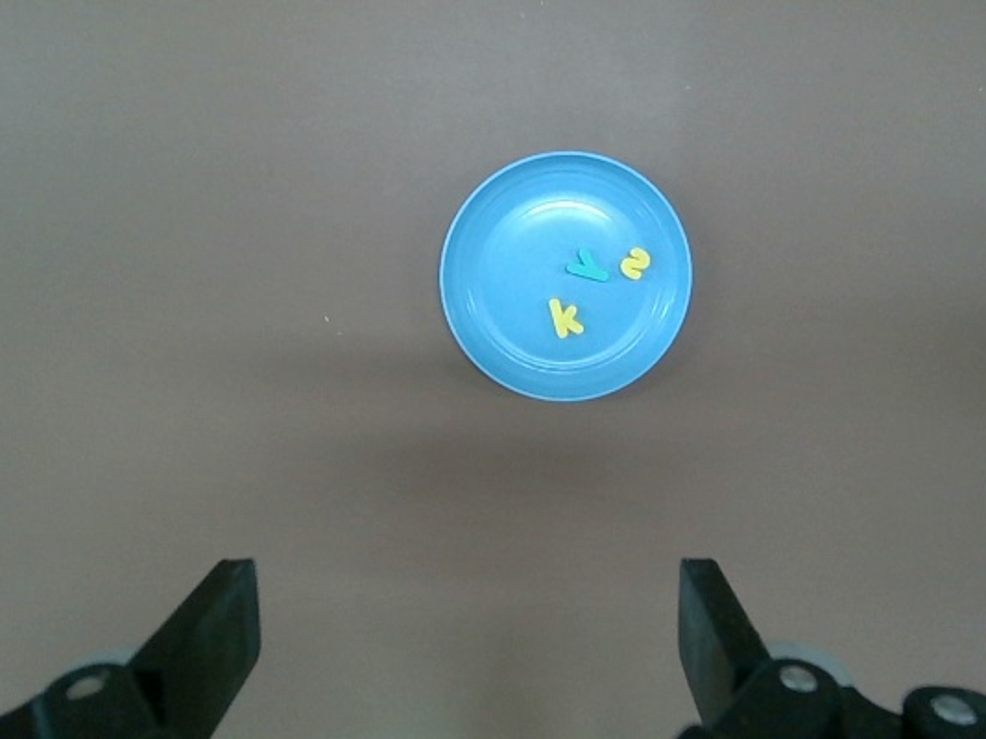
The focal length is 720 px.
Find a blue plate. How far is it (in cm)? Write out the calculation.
Position in the image: (565, 263)
Edges: (440, 276), (691, 276)
Size in pixels = 691 - 440 = 251 px
Physical size: about 19.7 cm
Depth = focal length * physical size / size in pixels = 720 * 19.7 / 251 = 56.5 cm
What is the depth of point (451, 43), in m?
0.560
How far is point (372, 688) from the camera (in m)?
0.635
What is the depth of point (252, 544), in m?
0.615
